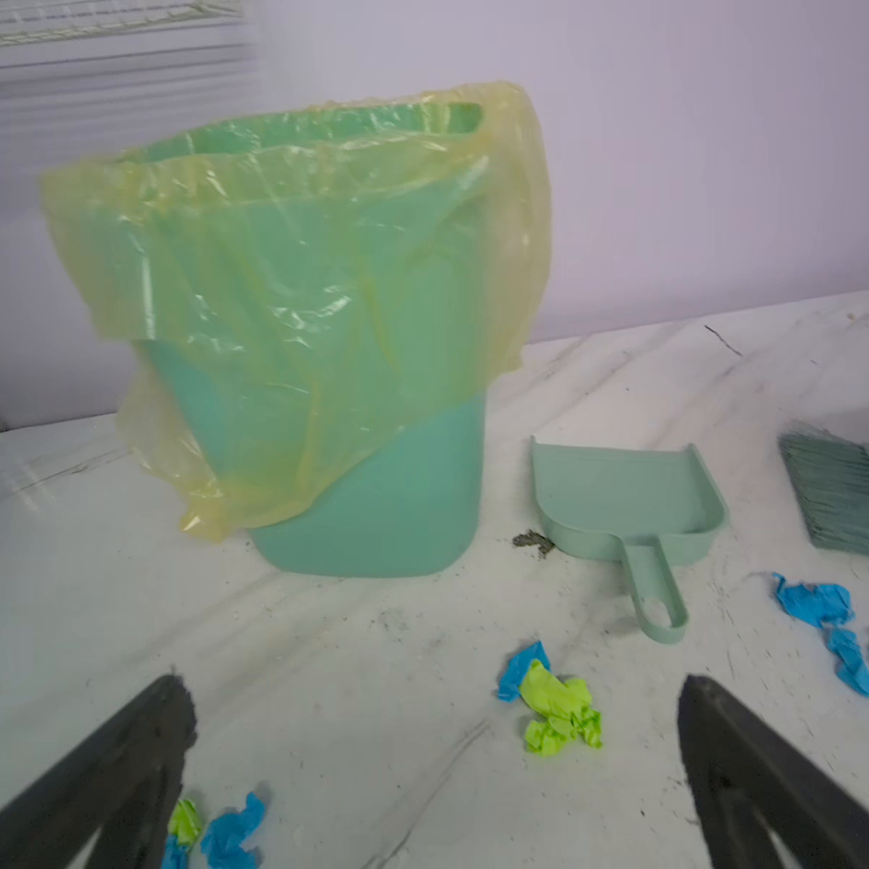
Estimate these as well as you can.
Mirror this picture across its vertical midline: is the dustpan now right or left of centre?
left

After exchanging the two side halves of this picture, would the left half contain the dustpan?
yes

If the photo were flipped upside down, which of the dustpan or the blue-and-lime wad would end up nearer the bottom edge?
the dustpan

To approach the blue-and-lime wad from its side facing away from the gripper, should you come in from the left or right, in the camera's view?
right

